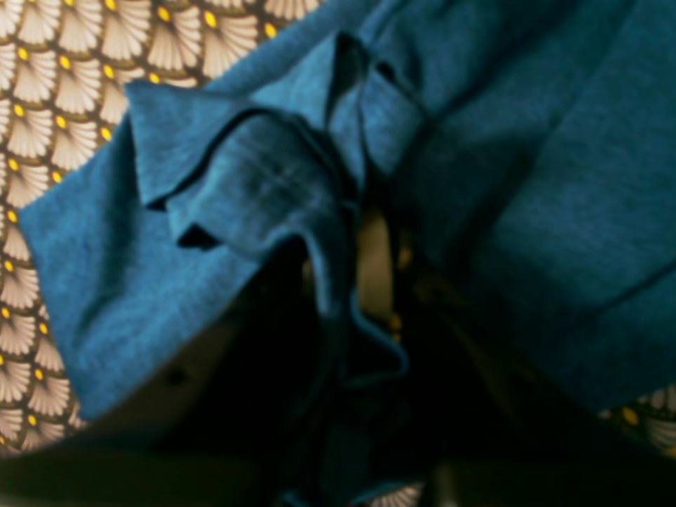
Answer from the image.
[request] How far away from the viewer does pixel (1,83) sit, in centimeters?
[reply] Roughly 20.1 centimeters.
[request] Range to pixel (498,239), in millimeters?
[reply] About 128 millimeters from the camera.
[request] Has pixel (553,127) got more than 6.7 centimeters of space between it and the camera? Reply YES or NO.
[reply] YES.
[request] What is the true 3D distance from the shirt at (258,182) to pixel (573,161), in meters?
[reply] Just about 0.102 meters.
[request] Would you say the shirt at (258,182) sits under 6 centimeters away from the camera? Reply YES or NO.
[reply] NO.
